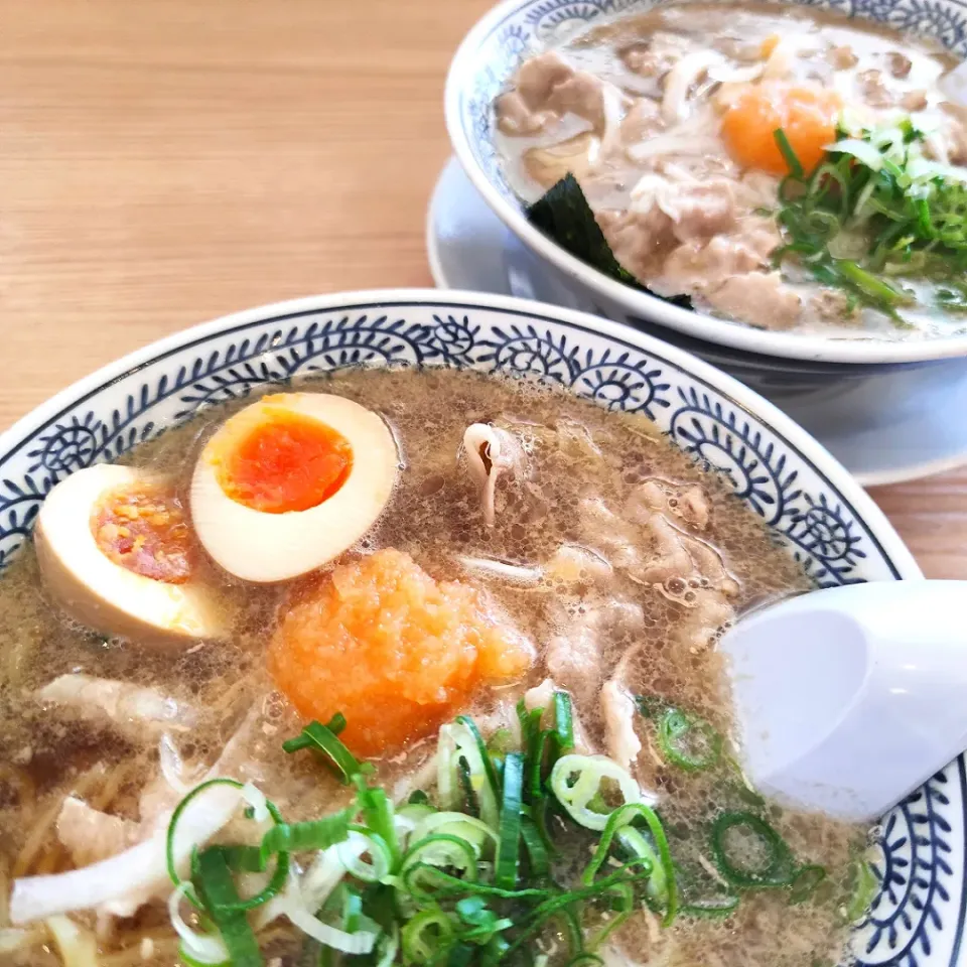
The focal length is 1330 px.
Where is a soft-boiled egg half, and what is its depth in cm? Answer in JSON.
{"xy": [292, 484], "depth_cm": 30.0}
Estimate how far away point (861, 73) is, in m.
0.44
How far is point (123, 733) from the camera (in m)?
0.27
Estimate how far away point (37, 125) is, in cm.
42.0
